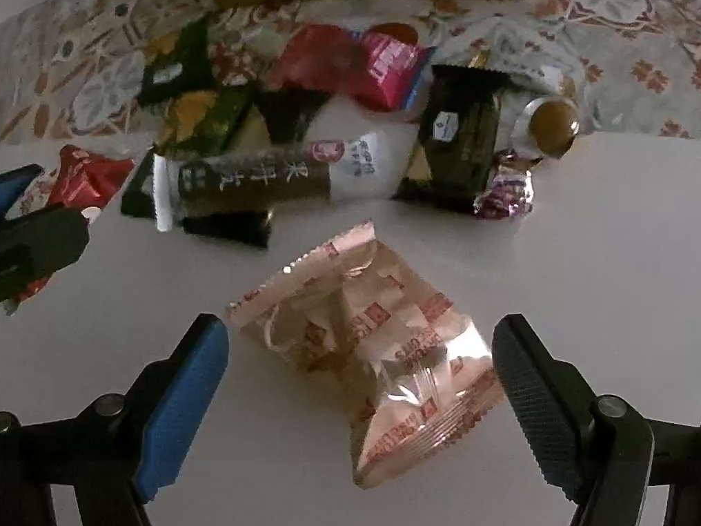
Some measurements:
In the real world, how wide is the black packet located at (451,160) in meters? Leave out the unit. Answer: 0.036
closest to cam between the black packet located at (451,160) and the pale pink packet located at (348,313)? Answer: pale pink packet
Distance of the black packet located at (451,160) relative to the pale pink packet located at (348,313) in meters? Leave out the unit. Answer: 0.085
